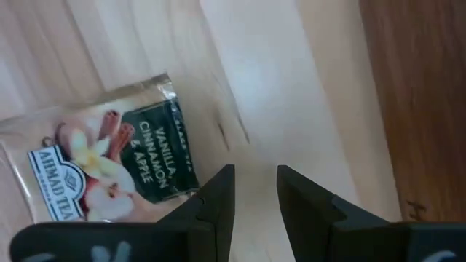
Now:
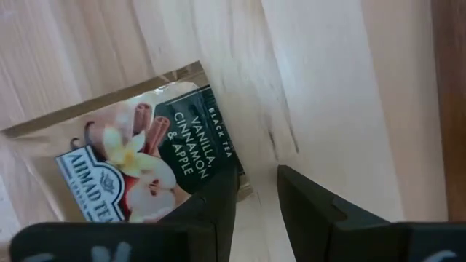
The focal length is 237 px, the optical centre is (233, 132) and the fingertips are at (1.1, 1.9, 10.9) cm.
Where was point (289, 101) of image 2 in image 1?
[238, 99]
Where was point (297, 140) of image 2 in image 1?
[247, 131]
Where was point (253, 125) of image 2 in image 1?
[201, 118]
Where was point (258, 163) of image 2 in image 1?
[208, 153]
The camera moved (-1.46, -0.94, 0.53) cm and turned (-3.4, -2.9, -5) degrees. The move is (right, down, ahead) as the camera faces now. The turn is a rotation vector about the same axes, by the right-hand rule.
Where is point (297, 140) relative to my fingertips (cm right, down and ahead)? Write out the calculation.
Same point in image 1: (247, 131)
Lens distortion: small
Corrected for the turn = (247, 131) rotated by (3.4, 2.9, 5) degrees = (260, 119)
Disparity in x = 260 - 297 = -37 px
Pixels from centre = 260 - 233 = 27 px
Depth = (focal length * move right - pixels from centre * move ahead) / disparity = (237 * (-1.46) - 27 * 0.53) / (-37) = (-346.02 - 14.31) / (-37) = -360.33 / (-37) = 9.7 cm
Right of the camera = (x - centre x) * depth / focal length = (297 - 233) * 9.7 / 237 = 2.6 cm
Down from the camera = (y - centre y) * depth / focal length = (140 - 132) * 9.7 / 237 = 0.3 cm
Offset = (right, down, depth) - fingertips = (2.6, 0.3, 9.7) - (1.1, 1.9, 10.9) = (1.5, -1.6, -1.2) cm
Between the fingers? no
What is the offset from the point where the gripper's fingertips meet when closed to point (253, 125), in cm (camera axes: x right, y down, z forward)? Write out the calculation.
Same point in image 1: (201, 118)
Lens distortion: small
Corrected for the turn = (201, 118) rotated by (3.4, 2.9, 5) degrees = (215, 102)
Disparity in x = 215 - 253 = -38 px
Pixels from centre = 215 - 233 = -18 px
Depth = (focal length * move right - pixels from centre * move ahead) / disparity = (237 * (-1.46) - (-18) * 0.53) / (-38) = (-346.02 - (-9.54)) / (-38) = -336.48 / (-38) = 8.9 cm
Right of the camera = (x - centre x) * depth / focal length = (253 - 233) * 8.9 / 237 = 0.8 cm
Down from the camera = (y - centre y) * depth / focal length = (125 - 132) * 8.9 / 237 = -0.3 cm
Offset = (right, down, depth) - fingertips = (0.8, -0.3, 8.9) - (1.1, 1.9, 10.9) = (-0.3, -2.2, -2.0) cm
Between the fingers? no
